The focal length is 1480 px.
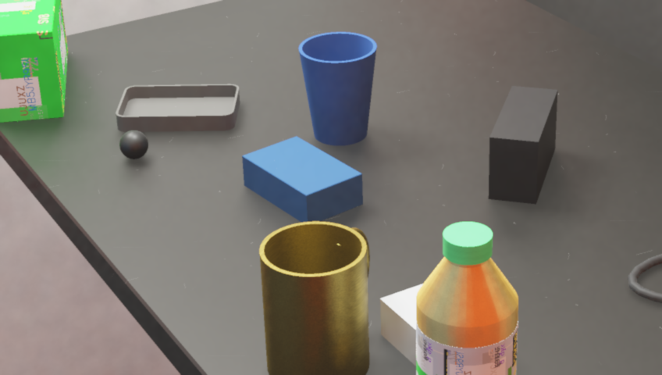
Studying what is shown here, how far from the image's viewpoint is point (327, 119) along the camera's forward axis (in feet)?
4.37

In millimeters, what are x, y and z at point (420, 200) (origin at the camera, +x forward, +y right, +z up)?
(1251, 76, -11)

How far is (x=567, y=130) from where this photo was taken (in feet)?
4.46

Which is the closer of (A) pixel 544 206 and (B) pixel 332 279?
(B) pixel 332 279

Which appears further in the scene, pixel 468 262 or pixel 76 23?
pixel 76 23

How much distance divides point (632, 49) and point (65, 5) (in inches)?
26.88

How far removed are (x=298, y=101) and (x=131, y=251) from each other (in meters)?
0.30

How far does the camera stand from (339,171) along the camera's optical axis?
1238 mm

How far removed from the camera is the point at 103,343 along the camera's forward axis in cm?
202.5

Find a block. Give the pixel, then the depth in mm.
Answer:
[522,144], 1216 mm

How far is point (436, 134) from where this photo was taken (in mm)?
1359

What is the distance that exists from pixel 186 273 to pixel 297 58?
0.42 metres

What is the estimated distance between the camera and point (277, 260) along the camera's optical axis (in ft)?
3.38

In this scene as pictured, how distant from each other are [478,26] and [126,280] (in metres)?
0.59

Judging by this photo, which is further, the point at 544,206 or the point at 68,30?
the point at 68,30

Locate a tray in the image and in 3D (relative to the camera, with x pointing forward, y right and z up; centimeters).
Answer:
(178,108), at (142.2, -14.7, 7.6)

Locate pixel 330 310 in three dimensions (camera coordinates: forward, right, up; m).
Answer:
(0.983, 0.000, -0.082)

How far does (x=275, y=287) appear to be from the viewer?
985 mm

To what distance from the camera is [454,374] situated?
0.91 m
